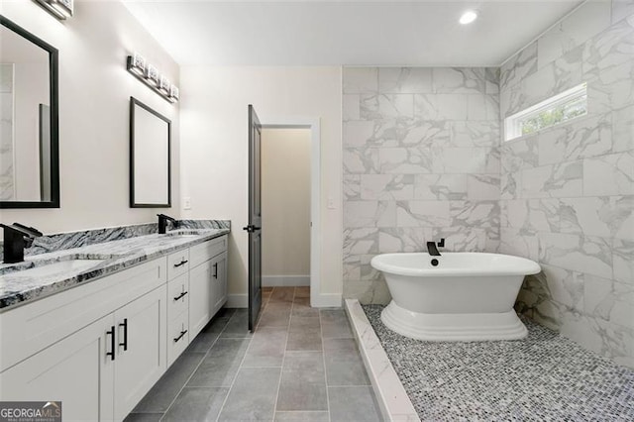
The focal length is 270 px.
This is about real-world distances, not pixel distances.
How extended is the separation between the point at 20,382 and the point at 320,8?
8.58 feet

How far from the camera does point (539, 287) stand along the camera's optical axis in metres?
2.39

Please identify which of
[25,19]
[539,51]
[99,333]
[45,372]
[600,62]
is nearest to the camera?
[45,372]

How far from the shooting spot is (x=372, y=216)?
2.96m

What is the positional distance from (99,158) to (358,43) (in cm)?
236

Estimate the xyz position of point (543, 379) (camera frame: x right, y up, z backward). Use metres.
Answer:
(1.39, -1.03, -1.62)

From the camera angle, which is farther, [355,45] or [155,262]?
[355,45]

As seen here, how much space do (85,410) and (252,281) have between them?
146 cm

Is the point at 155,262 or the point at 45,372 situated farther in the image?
the point at 155,262

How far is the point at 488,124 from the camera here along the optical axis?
2.96 metres

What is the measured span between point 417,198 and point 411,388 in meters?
1.92

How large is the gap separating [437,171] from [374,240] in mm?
1032

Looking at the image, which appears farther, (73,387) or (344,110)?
(344,110)

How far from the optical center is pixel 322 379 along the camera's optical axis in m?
1.73

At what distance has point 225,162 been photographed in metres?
2.97

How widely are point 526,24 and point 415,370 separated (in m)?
2.91

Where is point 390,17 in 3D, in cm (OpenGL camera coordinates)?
(60, 158, -216)

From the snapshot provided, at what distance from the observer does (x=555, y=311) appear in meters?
2.23

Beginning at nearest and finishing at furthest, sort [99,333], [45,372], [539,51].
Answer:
[45,372], [99,333], [539,51]

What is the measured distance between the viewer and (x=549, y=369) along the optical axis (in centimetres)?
173

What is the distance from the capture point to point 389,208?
116 inches

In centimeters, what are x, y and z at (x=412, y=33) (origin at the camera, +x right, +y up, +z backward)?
(85, 159, -237)

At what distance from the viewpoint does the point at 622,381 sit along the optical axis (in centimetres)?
161
